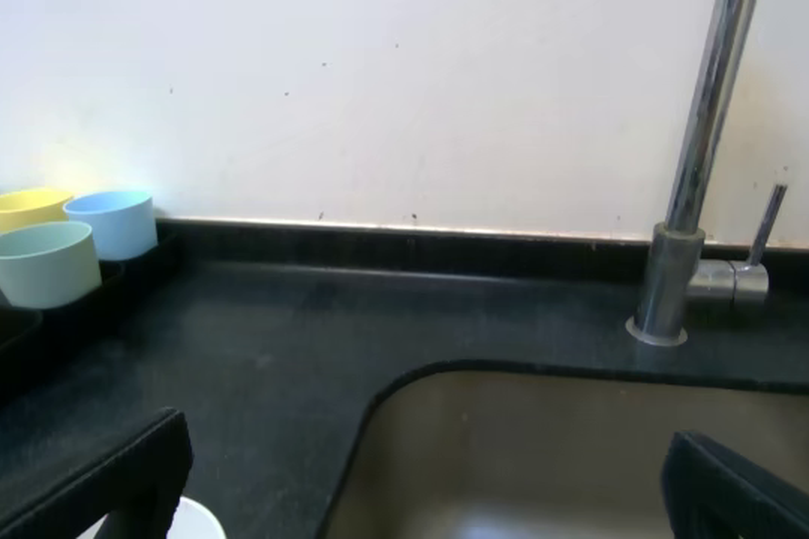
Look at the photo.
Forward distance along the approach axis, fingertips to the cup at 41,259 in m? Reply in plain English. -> Close to 0.258 m.
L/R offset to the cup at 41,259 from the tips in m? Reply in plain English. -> I'd say 0.300 m to the left.
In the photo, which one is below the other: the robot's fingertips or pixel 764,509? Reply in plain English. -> Pixel 764,509 appears below the robot's fingertips in the photo.
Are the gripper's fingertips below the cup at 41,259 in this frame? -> Yes.
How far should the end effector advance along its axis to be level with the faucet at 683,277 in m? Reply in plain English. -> Roughly 0.266 m ahead of the tips.
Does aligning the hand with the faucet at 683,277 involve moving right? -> yes
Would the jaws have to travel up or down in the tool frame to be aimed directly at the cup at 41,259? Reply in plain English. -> In the tool frame, the vertical direction toward the cup at 41,259 is down.
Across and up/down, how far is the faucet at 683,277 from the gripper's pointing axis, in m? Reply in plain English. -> Move the gripper 0.194 m to the right and 0.105 m down.
